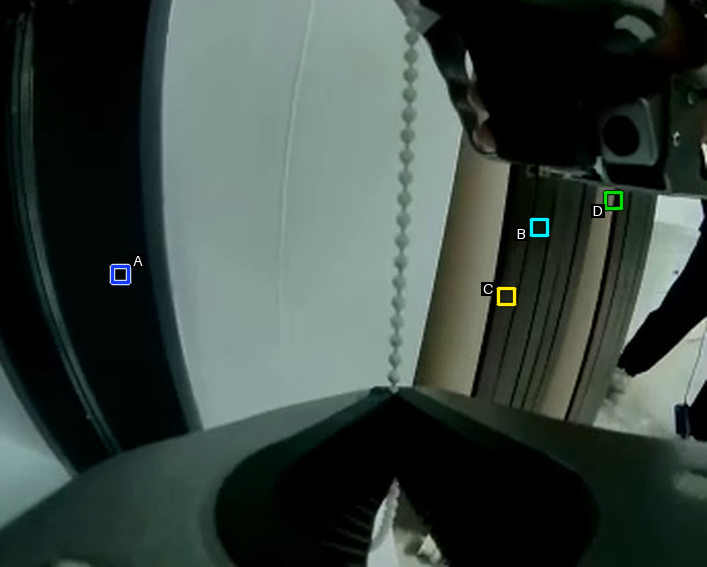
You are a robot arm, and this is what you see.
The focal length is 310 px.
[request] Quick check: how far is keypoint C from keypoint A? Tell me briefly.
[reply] My estimate is 42.0cm.
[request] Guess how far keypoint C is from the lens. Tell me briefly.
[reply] Estimated at 37.1cm.
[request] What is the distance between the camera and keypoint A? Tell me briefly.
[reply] 24.0cm, roughly.
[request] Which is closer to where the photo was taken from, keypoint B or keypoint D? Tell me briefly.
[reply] Keypoint B is the nearer one.
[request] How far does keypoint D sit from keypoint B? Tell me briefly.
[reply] I'd say 22.6cm.
